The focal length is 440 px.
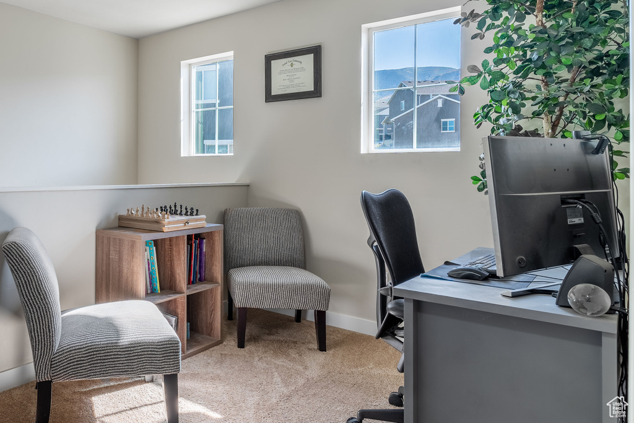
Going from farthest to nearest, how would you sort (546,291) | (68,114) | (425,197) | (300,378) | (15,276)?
1. (68,114)
2. (425,197)
3. (300,378)
4. (15,276)
5. (546,291)

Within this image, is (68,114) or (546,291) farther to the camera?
(68,114)

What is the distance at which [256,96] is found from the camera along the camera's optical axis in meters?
3.43

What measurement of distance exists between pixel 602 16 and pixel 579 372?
1.70 metres

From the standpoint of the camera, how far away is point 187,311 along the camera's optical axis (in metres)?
2.91

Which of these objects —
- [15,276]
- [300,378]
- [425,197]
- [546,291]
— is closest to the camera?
[546,291]

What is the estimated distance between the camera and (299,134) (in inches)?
127

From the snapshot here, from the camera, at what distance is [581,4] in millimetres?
1900

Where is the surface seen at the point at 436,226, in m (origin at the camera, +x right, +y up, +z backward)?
(0.74, -0.10, -2.73)

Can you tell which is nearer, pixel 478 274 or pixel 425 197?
pixel 478 274

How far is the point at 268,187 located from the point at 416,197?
3.93ft

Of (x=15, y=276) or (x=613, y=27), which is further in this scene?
(x=613, y=27)

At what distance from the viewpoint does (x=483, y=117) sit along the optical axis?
2.21 metres

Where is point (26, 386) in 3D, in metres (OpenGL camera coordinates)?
(-1.44, -0.87, -2.19)

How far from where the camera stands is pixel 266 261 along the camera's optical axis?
10.4 ft

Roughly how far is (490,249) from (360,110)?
132 centimetres

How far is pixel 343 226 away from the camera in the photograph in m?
3.08

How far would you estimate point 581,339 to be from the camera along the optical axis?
1122mm

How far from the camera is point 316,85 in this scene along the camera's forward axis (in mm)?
3105

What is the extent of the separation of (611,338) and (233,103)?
3.12 m

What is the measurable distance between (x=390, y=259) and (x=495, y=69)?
153 cm

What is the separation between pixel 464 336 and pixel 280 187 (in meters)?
2.27

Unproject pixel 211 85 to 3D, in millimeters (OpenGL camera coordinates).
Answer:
(-913, 1087, -3820)
